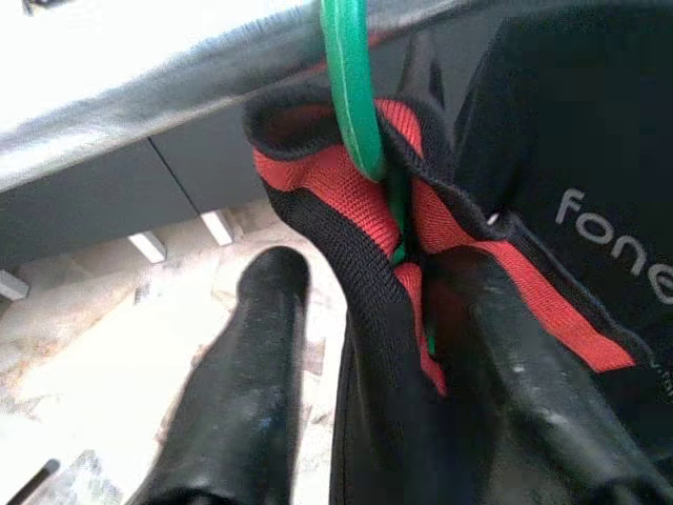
**Point 369,180 to point 433,276, how far? Give it in m.**
Approx. 0.024 m

**Determine whether point 433,276 is located at a distance greater than 0.05 m from the camera. Reply YES or NO.**
YES

**Which is closer to where the photo was taken from, point 400,230 or point 39,428?**
Point 400,230

**From this vantage point, how far off is point 63,358? Give it in m.**
Approx. 0.997 m

